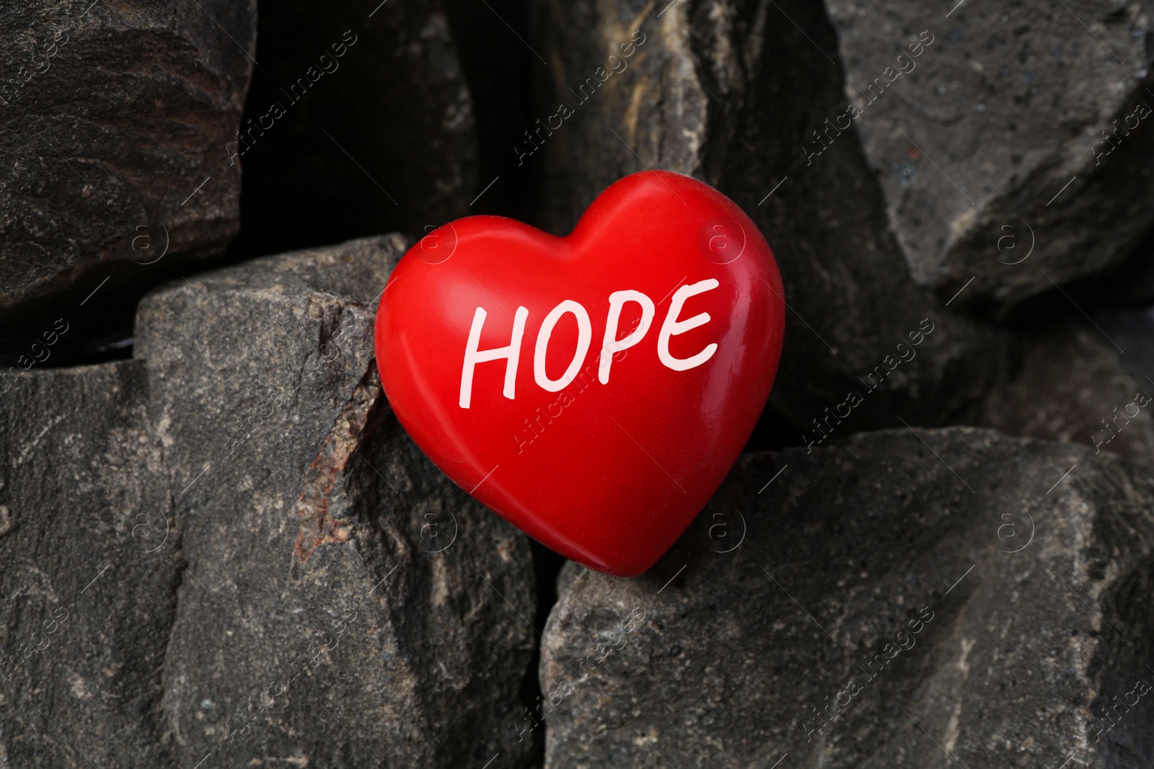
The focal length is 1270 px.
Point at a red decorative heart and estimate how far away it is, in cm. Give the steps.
Location: (553, 371)
Edge pixels: (397, 416), (782, 305)
Size in the image = sqrt((782 - 397)^2 + (416 - 305)^2) = 401 px
Actual size ≈ 5.9 cm
Distance from the camera = focal length * actual size / size in the image = 1270 * 5.9 / 401 = 18.7 cm
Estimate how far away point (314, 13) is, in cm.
23.6
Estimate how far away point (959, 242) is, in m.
0.25
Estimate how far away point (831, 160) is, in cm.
25.3
